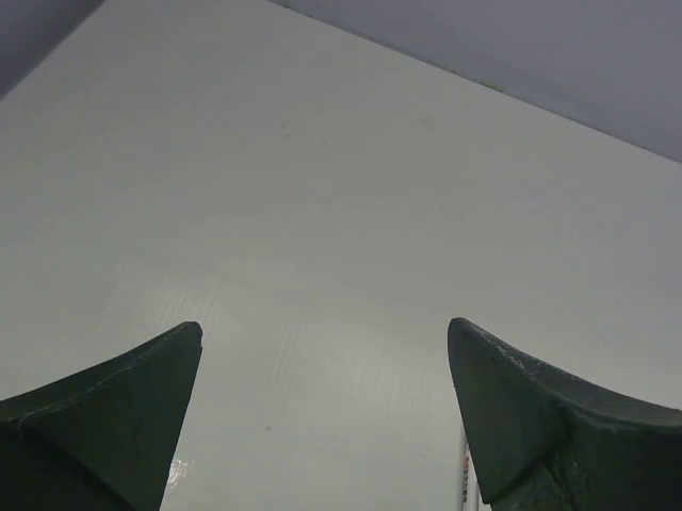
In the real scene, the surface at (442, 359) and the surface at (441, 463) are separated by 8 cm, point to point.
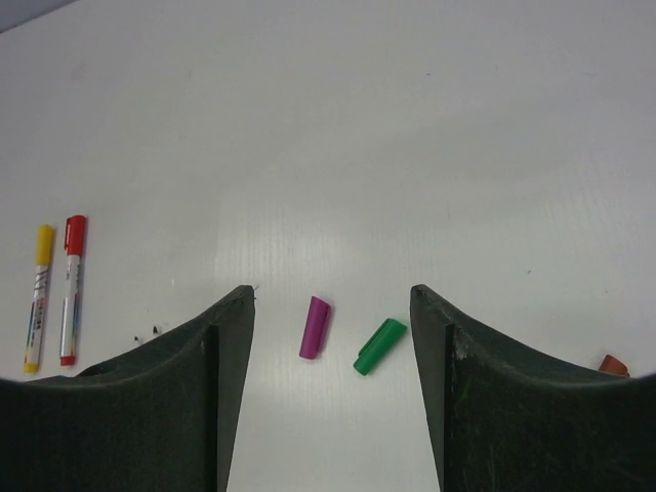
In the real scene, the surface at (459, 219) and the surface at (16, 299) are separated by 42 cm, point to point.
